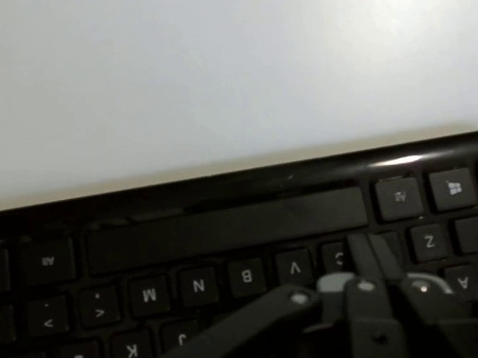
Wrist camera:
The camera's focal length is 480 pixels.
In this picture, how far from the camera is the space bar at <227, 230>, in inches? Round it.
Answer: About 7in
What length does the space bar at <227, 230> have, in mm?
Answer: About 110mm
